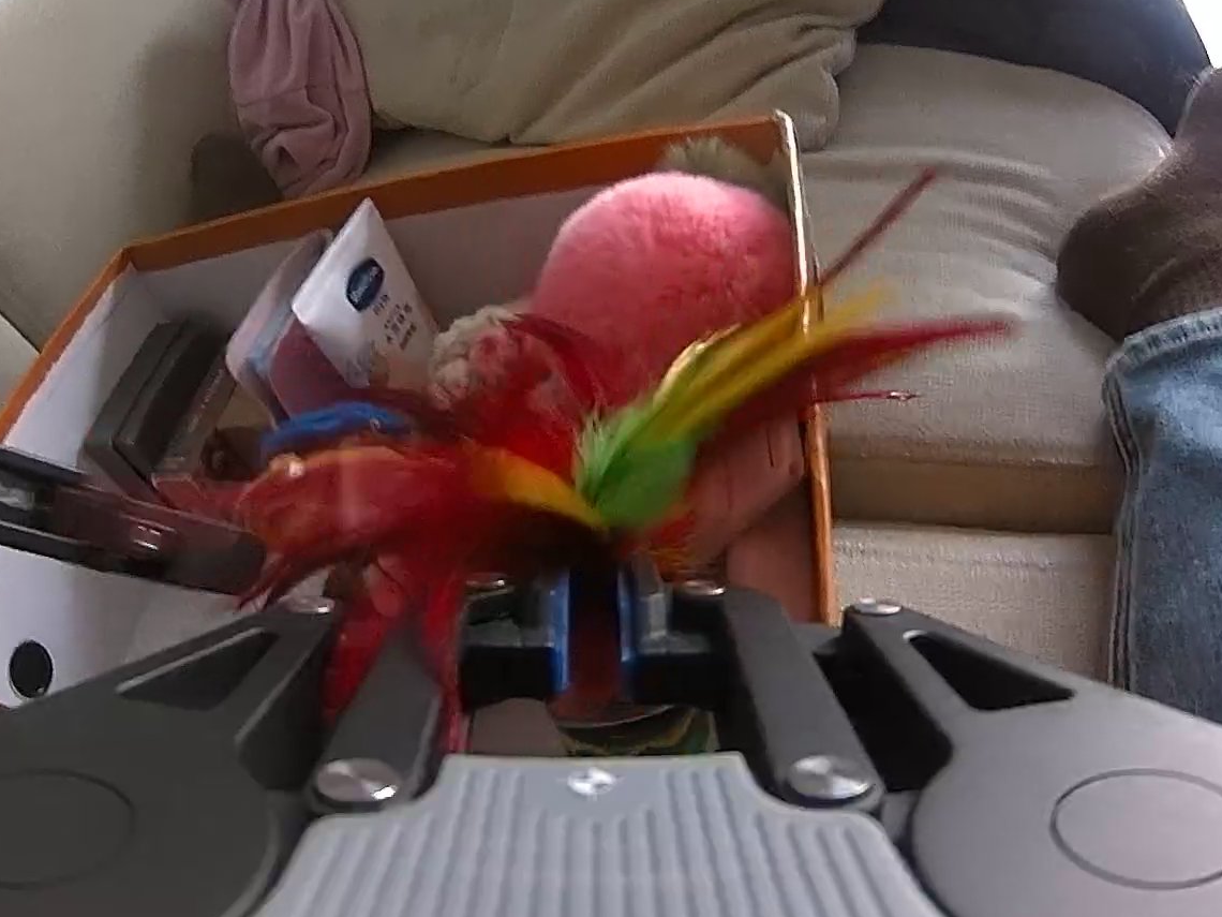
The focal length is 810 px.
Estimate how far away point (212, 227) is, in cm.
29.1
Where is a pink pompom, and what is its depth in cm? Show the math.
Position in the image: (660, 261)
Edges: (568, 326), (766, 200)
Size in the image = sqrt((766 - 568)^2 + (326 - 200)^2) = 235 px
Physical size ≈ 6.4 cm
Depth = focal length * physical size / size in the image = 810 * 6.4 / 235 = 22.1 cm
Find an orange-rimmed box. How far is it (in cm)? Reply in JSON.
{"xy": [476, 226], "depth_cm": 27.9}
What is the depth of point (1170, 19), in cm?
40.3
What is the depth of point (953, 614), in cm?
24.2
